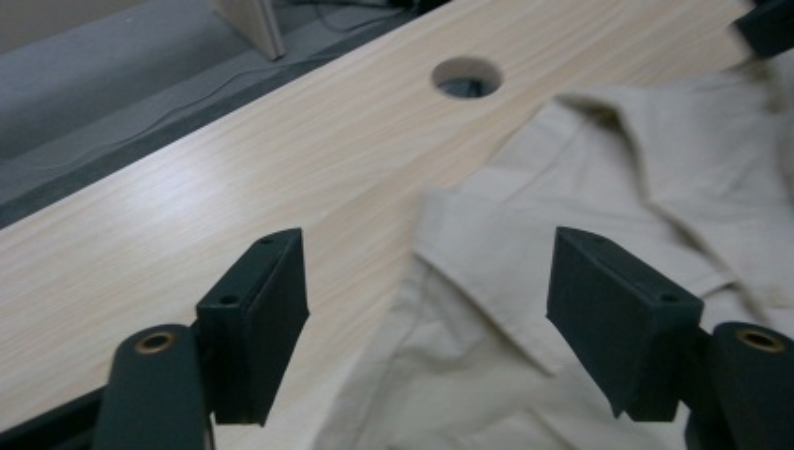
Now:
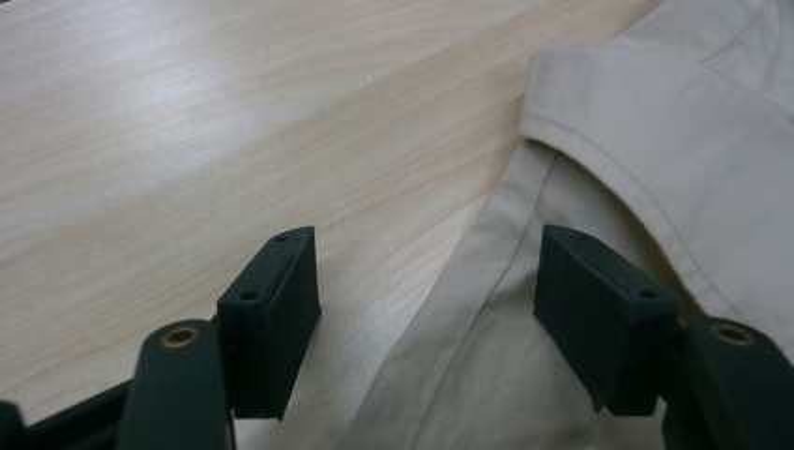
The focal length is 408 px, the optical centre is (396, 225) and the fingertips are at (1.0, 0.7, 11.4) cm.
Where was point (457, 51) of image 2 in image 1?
[381, 187]
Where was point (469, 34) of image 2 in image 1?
[388, 174]
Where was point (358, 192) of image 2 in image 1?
[317, 293]
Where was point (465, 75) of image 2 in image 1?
[386, 204]
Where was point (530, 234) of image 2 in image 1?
[423, 309]
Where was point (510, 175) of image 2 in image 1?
[408, 273]
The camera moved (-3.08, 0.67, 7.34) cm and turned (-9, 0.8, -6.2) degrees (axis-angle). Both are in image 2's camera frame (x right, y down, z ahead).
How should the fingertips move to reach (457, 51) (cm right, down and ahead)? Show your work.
In image 1: (381, 187)
Lens distortion: small
Corrected for the turn = (381, 187) rotated by (9, -0.8, 6.2) degrees = (383, 119)
Parallax in x = 383 − 457 = -74 px
Pixels from centre = 383 − 396 = -13 px
Depth = (focal length × move right − pixels from centre × move ahead) / parallax = (408 × (-3.08) − (-13) × 7.34) / (-74) = (-1256.64 − (-95.42)) / (-74) = -1161.22 / (-74) = 15.7 cm
Right of the camera = (x − centre x) × depth / focal length = (457 − 396) × 15.7 / 408 = 2.3 cm
Down from the camera = (y − centre y) × depth / focal length = (51 − 225) × 15.7 / 408 = -6.7 cm
From the fingertips = (right, down, depth) − fingertips = (2.3, -6.7, 15.7) − (1.0, 0.7, 11.4) = (1.3, -7.4, 4.3) cm
If I closed now, would that point be between the fingertips? no
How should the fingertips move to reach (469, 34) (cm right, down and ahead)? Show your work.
In image 1: (388, 174)
Lens distortion: small
Corrected for the turn = (388, 174) rotated by (9, -0.8, 6.2) degrees = (391, 106)
Parallax in x = 391 − 469 = -78 px
Pixels from centre = 391 − 396 = -5 px
Depth = (focal length × move right − pixels from centre × move ahead) / parallax = (408 × (-3.08) − (-5) × 7.34) / (-78) = (-1256.64 − (-36.7)) / (-78) = -1219.94 / (-78) = 15.6 cm
Right of the camera = (x − centre x) × depth / focal length = (469 − 396) × 15.6 / 408 = 2.8 cm
Down from the camera = (y − centre y) × depth / focal length = (34 − 225) × 15.6 / 408 = -7.3 cm
From the fingertips = (right, down, depth) − fingertips = (2.8, -7.3, 15.6) − (1.0, 0.7, 11.4) = (1.8, -8.0, 4.2) cm
If I closed now, would that point be between the fingertips? no
